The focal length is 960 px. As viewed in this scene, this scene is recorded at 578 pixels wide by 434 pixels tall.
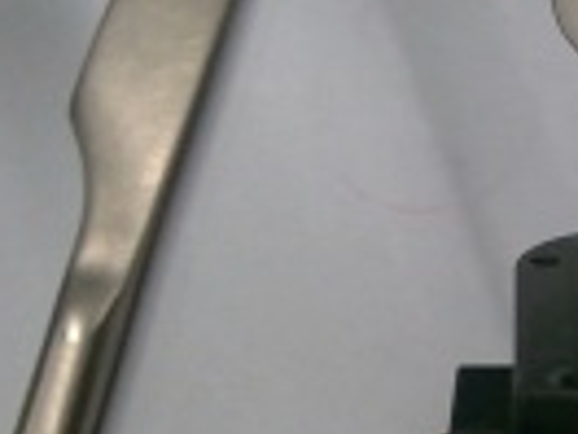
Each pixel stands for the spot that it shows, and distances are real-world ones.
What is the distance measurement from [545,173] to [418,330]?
0.03 meters

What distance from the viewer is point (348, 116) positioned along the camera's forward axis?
16.0cm

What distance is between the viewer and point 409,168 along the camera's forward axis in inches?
6.10

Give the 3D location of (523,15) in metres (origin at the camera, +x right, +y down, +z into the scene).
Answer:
(0.038, -0.033, 0.154)

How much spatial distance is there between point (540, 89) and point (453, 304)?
1.48 inches

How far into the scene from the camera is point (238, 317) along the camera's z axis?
6.25 inches

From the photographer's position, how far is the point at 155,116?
17.0 centimetres

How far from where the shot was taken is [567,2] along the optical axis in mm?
92

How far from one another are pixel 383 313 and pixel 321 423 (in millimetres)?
20

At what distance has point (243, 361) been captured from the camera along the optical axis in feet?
0.52

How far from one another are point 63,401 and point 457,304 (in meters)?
0.07

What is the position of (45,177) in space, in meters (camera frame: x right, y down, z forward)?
(-0.039, -0.006, 0.174)

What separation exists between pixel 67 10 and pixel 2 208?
36 mm

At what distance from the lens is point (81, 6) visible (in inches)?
7.01

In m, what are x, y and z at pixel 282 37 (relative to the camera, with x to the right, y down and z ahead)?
(0.000, -0.030, 0.166)

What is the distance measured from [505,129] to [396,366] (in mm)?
42

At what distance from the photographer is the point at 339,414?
0.495ft

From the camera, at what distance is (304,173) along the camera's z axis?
160 millimetres
